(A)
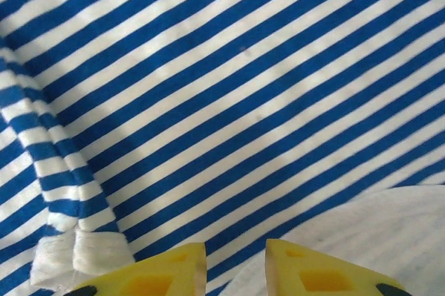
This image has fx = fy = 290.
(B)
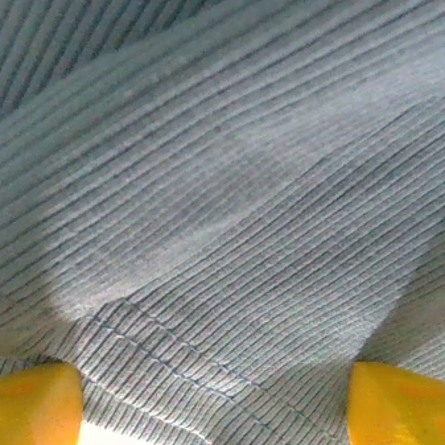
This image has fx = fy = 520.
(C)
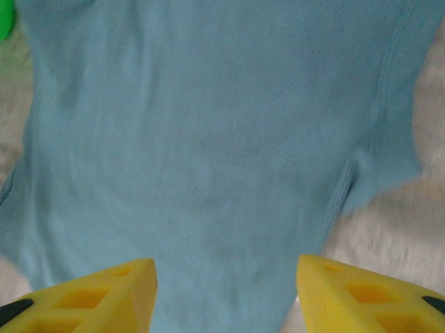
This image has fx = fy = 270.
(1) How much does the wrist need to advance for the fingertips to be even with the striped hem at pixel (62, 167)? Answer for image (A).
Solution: 0.019 meters forward.
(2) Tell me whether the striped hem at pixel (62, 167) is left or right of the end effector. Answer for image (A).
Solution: I'd say left.
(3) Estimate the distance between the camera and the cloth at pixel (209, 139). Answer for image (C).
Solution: Approximately 0.210 meters.
